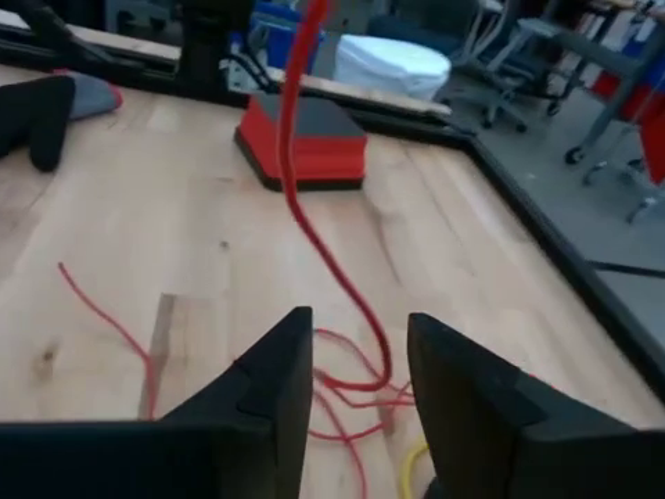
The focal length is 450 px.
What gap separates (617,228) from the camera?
2.488m

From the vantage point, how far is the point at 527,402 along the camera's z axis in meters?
0.065

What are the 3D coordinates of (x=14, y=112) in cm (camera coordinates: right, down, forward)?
(-26.9, -11.5, 36.9)

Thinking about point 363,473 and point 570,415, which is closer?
point 570,415

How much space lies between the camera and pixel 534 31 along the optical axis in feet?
10.017

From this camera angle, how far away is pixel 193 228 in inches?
13.65

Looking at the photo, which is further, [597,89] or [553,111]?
[553,111]

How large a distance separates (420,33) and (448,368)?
9.037 feet

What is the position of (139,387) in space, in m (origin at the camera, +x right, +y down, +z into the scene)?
(-0.102, 0.073, 0.232)

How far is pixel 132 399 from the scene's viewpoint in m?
0.226

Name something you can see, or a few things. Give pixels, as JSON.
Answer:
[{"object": "red cord", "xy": [317, 237]}]

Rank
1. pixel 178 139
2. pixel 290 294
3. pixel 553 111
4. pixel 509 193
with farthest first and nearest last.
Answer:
pixel 553 111 > pixel 509 193 > pixel 178 139 > pixel 290 294

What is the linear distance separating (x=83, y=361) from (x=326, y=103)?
0.357 m

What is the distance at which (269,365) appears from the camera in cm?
7.4

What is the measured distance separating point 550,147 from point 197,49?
10.940 feet

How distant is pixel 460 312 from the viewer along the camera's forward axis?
0.353 m

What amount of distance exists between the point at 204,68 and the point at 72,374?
40.3 cm

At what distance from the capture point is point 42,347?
0.769 ft
